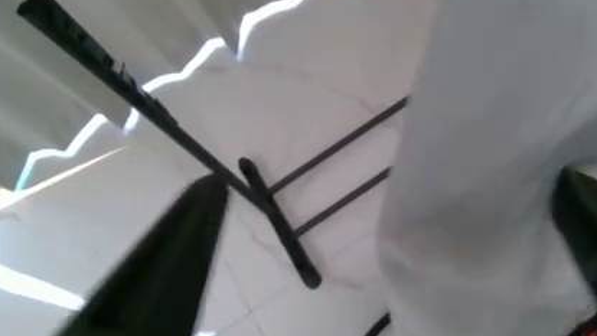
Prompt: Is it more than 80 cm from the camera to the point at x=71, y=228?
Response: yep

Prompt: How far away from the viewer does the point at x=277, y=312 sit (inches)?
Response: 43.1

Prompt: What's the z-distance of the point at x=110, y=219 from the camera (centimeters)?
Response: 137.1

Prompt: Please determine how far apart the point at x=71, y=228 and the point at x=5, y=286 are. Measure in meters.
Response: 0.237

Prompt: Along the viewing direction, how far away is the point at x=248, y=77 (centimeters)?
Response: 143.7

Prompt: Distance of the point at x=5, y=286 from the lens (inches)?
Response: 54.6

